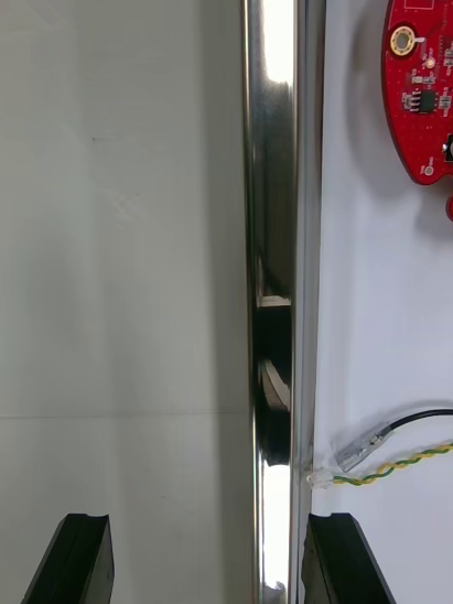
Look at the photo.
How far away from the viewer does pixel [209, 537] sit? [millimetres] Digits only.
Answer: 161
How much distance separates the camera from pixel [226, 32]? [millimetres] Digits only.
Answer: 116
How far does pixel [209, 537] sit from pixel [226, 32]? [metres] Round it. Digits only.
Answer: 0.17
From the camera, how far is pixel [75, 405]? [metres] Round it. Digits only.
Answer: 0.15
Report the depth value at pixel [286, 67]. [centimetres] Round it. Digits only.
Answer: 11
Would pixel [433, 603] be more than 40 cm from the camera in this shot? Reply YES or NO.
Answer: NO
